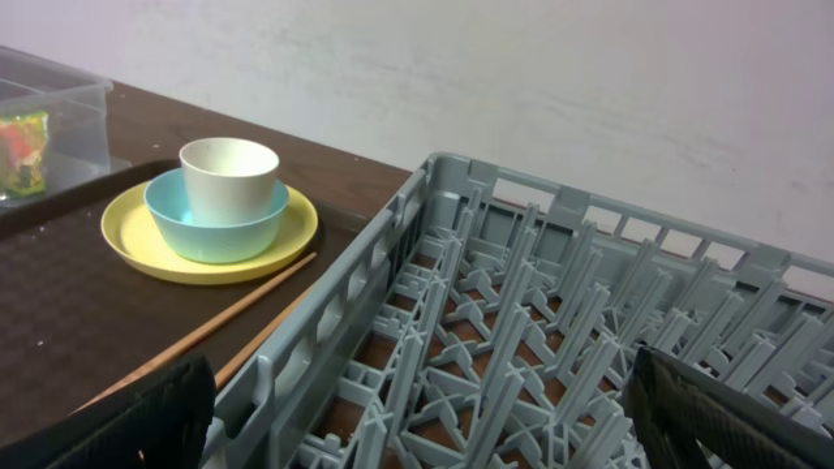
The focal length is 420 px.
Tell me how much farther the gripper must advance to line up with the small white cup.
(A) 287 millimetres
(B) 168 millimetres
(A) 287 millimetres
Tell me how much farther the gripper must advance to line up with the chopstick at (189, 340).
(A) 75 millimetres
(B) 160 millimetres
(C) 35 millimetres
(B) 160 millimetres
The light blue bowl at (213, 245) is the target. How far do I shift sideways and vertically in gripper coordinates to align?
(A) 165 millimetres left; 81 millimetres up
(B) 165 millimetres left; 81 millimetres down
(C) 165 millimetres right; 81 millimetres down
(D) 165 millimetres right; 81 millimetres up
(B) 165 millimetres left; 81 millimetres down
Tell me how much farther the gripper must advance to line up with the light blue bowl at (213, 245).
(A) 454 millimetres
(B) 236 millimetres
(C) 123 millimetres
(B) 236 millimetres
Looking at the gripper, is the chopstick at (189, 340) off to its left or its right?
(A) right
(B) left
(B) left
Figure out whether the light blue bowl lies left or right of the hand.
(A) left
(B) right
(A) left
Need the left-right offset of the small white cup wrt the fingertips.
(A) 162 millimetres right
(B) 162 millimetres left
(B) 162 millimetres left
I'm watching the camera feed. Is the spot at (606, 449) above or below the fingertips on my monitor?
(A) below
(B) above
(A) below
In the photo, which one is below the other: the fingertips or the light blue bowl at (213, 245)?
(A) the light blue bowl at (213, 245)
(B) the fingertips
(B) the fingertips
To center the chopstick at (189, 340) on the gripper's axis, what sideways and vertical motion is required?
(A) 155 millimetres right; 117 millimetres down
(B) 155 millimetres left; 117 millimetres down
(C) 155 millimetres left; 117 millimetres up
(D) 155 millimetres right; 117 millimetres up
(B) 155 millimetres left; 117 millimetres down
